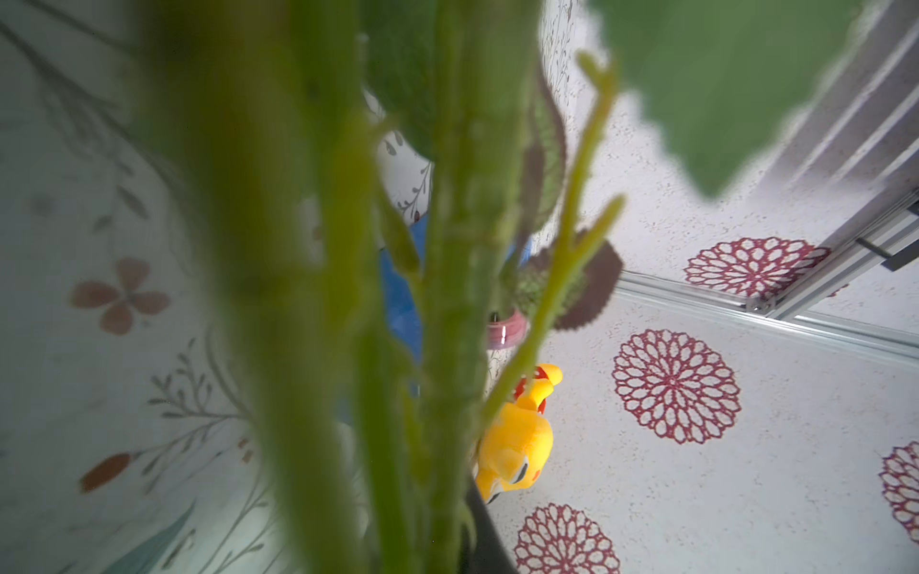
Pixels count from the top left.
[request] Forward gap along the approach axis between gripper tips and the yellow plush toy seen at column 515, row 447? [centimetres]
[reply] approx. 19.4 centimetres
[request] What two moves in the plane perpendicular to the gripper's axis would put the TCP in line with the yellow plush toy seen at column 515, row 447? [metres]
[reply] 0.092 metres right, then 0.244 metres down
